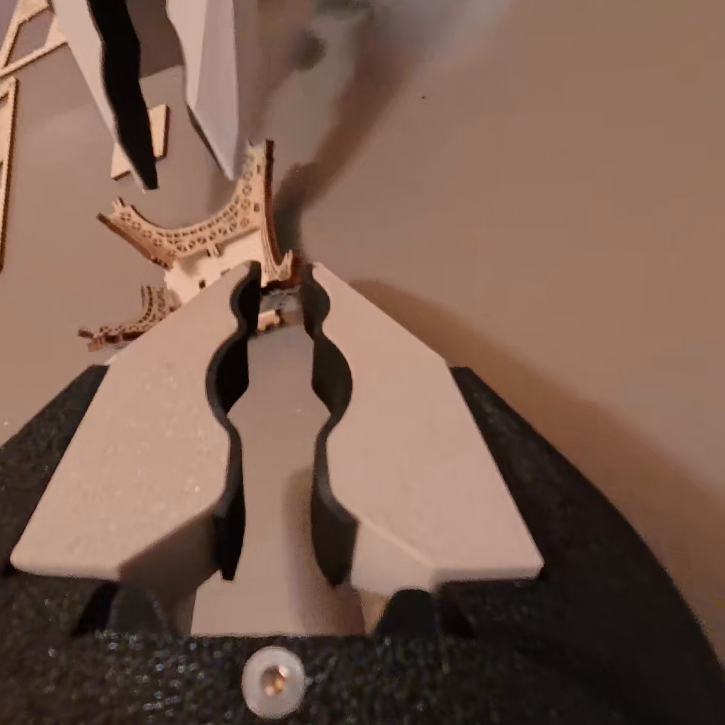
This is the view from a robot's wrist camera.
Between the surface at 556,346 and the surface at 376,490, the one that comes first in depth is the surface at 376,490.
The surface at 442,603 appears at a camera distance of 3 inches.
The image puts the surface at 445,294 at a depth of 6 inches.
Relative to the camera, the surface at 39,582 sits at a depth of 2 inches.
